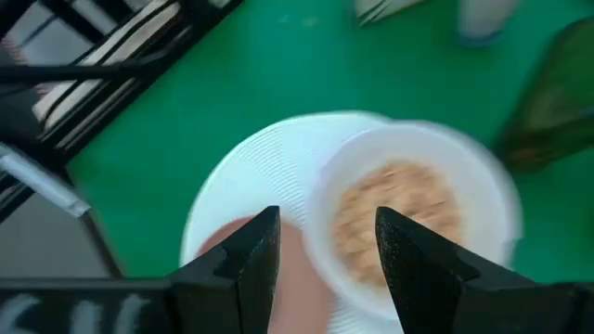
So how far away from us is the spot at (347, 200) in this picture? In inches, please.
Roughly 13.9 inches
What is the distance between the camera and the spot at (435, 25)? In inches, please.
Roughly 18.9 inches
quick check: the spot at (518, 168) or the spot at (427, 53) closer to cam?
The spot at (518, 168)
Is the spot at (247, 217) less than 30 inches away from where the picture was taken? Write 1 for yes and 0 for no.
1
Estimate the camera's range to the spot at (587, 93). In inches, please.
Roughly 9.2 inches
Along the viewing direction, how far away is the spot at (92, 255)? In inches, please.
Roughly 19.2 inches
